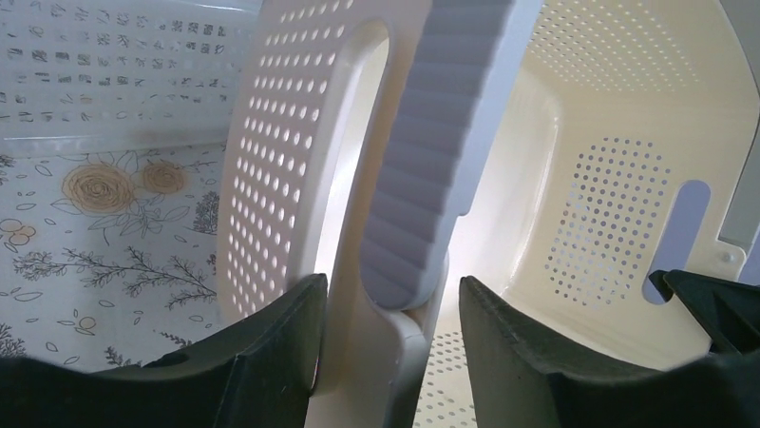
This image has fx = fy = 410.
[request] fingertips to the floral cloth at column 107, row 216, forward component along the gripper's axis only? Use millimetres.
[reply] 99 millimetres
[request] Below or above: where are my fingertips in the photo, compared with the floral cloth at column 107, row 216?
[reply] Below
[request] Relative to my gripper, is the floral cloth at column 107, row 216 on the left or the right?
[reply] Left
